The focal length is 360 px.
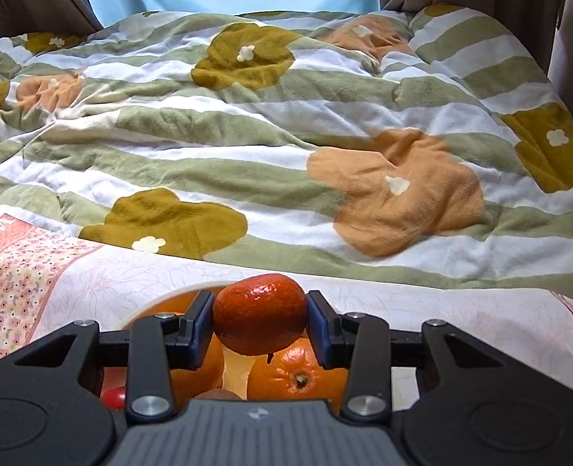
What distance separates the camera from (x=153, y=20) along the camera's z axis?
3.195 ft

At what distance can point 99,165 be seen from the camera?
0.680 m

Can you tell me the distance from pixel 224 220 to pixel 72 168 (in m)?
0.418

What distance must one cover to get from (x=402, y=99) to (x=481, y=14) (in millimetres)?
420

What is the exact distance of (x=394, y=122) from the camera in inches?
24.71

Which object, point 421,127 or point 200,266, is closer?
point 200,266

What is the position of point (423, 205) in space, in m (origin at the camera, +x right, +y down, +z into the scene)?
(0.206, -0.039, 0.523)

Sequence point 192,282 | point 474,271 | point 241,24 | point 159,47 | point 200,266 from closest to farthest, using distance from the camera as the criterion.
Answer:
point 192,282 < point 200,266 < point 474,271 < point 241,24 < point 159,47

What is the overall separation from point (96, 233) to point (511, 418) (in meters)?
0.623

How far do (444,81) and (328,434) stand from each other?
29.12 inches

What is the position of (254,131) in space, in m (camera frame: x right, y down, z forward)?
(-0.057, -0.188, 0.662)

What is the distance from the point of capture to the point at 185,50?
2.796ft

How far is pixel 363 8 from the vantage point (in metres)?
1.132

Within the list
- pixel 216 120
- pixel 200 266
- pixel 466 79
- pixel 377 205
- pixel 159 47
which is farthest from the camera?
pixel 159 47

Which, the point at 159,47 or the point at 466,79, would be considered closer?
the point at 466,79

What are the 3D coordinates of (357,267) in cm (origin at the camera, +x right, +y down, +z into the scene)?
(9.6, 4.7, 49.0)

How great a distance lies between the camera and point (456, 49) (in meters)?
0.762

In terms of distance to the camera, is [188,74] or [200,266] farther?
[188,74]

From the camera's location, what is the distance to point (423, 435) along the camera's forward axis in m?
0.050

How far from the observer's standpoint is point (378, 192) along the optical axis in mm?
546

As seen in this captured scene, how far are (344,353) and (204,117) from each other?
0.669 metres

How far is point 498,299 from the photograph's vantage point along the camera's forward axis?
0.261m

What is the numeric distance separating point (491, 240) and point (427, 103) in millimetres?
293
